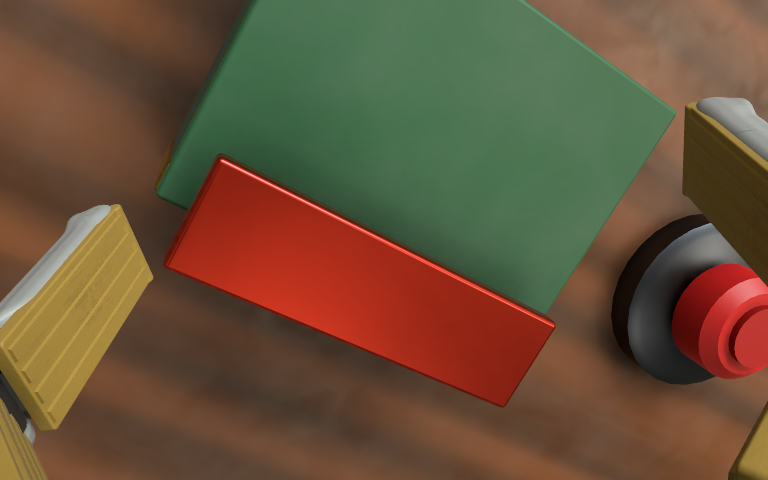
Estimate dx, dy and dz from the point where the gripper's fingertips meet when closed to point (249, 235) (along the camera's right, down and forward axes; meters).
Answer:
(-0.046, 0.010, 0.035)

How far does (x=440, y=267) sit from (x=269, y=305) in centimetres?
6.0

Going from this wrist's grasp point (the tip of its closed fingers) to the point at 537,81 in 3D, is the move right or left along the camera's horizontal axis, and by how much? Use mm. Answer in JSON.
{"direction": "right", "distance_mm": 52}

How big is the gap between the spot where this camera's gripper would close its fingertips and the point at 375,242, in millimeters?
49

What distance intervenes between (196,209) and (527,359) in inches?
5.29

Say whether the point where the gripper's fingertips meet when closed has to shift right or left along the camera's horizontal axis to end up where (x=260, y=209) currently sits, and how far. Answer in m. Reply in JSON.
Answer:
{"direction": "left", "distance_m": 0.042}

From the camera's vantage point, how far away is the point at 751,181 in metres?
0.13

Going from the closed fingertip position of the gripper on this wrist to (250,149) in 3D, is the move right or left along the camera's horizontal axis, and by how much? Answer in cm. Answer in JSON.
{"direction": "left", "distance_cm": 4.8}

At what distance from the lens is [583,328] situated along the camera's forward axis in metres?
0.36

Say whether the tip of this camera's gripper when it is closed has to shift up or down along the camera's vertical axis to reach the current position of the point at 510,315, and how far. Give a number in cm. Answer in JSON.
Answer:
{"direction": "down", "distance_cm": 3.9}

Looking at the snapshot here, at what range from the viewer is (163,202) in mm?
278

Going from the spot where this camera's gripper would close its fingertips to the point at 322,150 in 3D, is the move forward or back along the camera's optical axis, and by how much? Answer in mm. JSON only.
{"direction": "forward", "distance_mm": 55}

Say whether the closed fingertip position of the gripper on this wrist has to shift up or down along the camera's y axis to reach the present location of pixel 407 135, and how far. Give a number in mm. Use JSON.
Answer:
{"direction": "up", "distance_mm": 26}

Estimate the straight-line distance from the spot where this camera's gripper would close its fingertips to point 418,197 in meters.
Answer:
0.07

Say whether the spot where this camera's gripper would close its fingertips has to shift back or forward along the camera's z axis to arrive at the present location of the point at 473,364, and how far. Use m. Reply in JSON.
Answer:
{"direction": "forward", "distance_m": 0.072}

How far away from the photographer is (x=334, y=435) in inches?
13.25

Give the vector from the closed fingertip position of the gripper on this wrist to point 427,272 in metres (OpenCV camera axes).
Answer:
(0.012, 0.023, 0.055)

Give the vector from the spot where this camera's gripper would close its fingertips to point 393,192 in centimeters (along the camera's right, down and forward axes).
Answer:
(0.0, -0.6, 6.6)

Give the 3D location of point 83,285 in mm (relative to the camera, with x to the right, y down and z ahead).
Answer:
(-70, 11, 153)

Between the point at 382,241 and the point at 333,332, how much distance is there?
36 mm
